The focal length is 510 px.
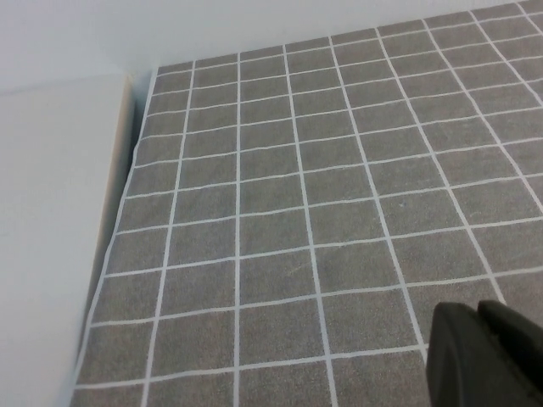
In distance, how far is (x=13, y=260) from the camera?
0.38 m

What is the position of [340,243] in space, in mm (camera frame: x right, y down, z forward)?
(49, 22, 343)

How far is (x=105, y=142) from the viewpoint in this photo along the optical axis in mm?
484

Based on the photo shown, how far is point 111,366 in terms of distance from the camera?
29.8 centimetres

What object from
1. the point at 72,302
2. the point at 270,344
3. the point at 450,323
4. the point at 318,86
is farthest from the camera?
the point at 318,86

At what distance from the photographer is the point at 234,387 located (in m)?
0.28

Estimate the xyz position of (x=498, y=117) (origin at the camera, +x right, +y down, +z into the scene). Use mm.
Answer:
(188, -76, 422)

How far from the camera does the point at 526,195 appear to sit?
0.35 meters

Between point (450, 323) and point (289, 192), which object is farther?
point (289, 192)

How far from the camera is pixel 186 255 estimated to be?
1.170 feet

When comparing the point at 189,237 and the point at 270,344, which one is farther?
the point at 189,237

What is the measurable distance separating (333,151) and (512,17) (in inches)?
11.59

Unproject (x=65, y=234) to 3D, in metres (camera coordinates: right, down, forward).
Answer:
(-0.154, 0.018, 0.392)

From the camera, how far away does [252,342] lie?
11.65 inches

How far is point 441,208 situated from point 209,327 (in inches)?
6.95

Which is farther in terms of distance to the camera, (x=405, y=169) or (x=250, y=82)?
(x=250, y=82)

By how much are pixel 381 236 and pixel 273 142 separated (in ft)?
0.48

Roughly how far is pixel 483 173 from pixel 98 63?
428 millimetres

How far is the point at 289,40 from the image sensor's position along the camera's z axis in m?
0.59

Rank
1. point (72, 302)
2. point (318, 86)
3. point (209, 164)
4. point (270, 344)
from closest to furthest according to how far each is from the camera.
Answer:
point (270, 344) < point (72, 302) < point (209, 164) < point (318, 86)

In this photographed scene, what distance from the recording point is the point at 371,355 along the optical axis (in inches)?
10.95

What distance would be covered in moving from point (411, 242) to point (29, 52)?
46.5cm

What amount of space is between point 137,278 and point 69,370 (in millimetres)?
72
